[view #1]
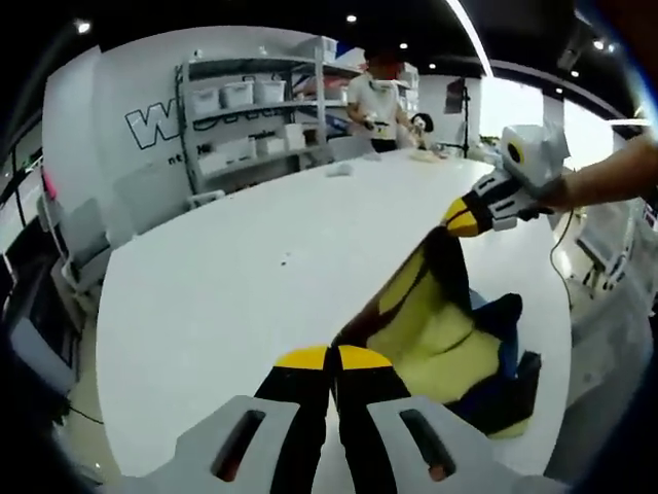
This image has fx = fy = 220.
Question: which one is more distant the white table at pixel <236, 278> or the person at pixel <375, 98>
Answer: the person

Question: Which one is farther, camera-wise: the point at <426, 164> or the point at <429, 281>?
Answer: the point at <426, 164>

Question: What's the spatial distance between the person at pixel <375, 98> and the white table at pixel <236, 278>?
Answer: approximately 172.6cm

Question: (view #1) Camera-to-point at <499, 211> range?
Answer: approximately 19.0cm

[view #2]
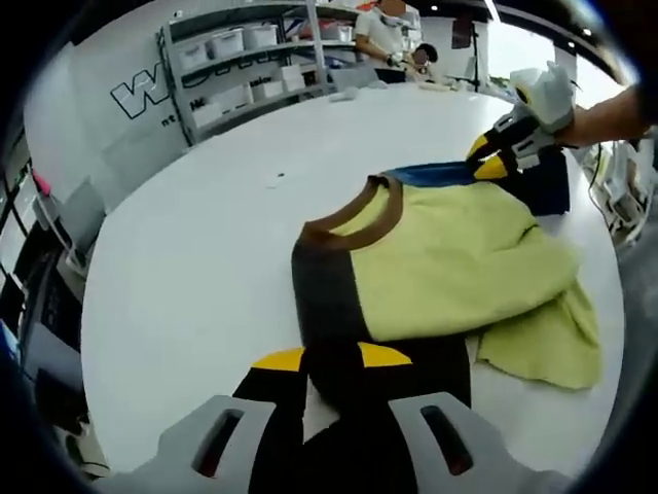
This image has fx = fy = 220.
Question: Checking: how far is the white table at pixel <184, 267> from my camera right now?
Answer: approximately 22.4cm

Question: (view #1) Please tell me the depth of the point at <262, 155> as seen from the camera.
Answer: approximately 212.6cm

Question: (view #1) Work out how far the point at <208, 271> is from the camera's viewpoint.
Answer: approximately 42.2cm

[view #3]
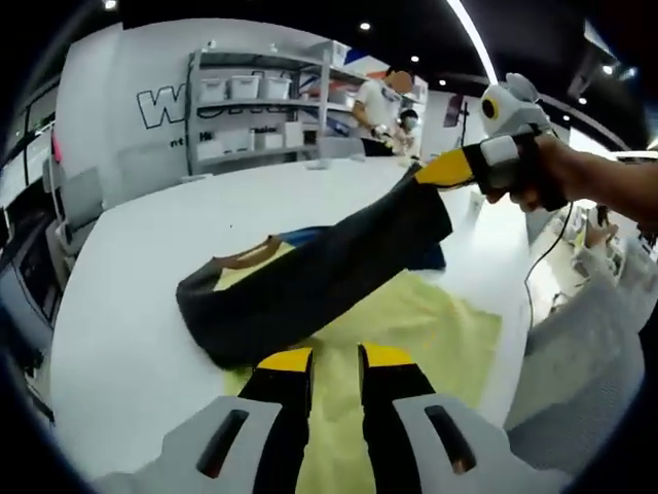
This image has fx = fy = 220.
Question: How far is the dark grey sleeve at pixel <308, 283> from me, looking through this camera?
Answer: approximately 18.0cm

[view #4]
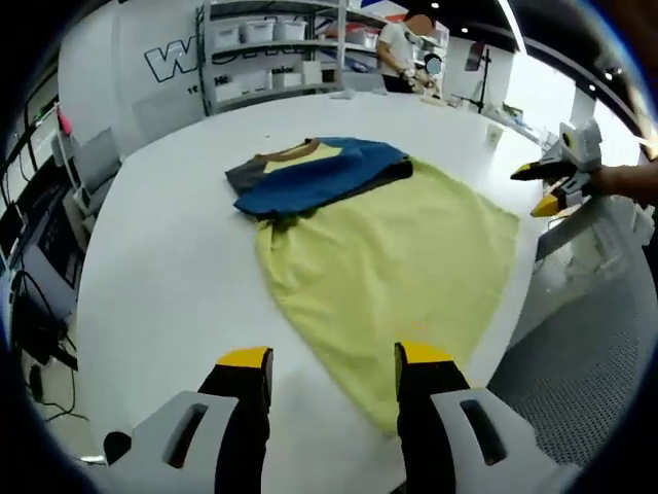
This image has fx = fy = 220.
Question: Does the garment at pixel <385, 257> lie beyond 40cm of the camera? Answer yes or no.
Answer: no

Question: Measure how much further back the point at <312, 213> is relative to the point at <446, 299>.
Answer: approximately 7.7cm

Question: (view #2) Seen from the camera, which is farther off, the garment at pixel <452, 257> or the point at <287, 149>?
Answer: the point at <287, 149>

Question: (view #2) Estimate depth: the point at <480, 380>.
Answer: approximately 10.8cm

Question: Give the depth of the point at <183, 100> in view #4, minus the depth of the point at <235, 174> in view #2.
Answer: 119.3cm

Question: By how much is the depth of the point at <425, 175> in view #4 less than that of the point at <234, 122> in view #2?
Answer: 158.6cm

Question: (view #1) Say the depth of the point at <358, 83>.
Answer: approximately 142.2cm

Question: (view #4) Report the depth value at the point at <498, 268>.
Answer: approximately 20.9cm

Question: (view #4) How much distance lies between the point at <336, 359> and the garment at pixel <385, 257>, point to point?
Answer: approximately 11.3cm

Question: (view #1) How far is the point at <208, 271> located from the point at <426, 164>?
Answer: approximately 132.2cm

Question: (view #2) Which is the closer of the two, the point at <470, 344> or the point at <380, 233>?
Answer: the point at <470, 344>

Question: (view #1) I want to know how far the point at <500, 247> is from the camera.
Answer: approximately 44.2cm

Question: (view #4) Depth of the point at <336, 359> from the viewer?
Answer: approximately 15.0cm

